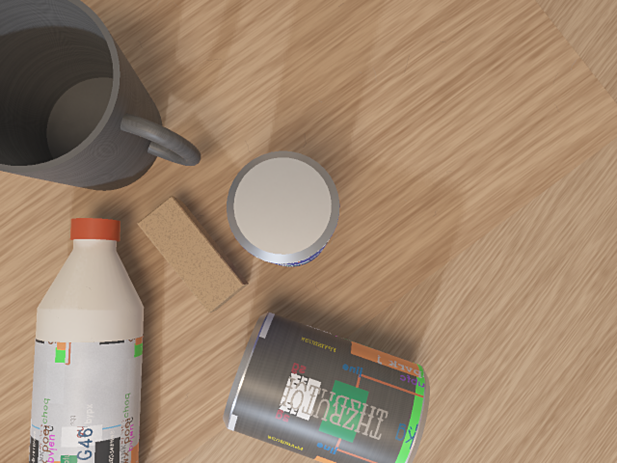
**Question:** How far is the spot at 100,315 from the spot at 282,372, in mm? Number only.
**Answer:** 113

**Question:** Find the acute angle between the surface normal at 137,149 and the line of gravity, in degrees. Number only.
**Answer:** 86

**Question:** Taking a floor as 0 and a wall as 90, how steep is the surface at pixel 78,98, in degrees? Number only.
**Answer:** 0

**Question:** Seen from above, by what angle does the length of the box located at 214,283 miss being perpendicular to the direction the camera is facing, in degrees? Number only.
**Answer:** 51

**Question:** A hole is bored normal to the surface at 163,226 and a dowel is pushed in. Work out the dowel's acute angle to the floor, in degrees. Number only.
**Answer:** 90

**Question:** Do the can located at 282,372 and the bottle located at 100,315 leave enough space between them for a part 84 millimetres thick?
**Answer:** No

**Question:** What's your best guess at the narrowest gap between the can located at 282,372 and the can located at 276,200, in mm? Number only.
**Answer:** 30

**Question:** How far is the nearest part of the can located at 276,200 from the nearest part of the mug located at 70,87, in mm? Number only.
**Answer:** 39

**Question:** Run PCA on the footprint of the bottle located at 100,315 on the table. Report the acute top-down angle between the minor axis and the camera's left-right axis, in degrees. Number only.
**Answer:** 1

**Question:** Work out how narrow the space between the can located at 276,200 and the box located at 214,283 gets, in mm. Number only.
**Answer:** 21

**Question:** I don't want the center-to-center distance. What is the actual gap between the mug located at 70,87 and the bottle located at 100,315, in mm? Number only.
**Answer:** 21

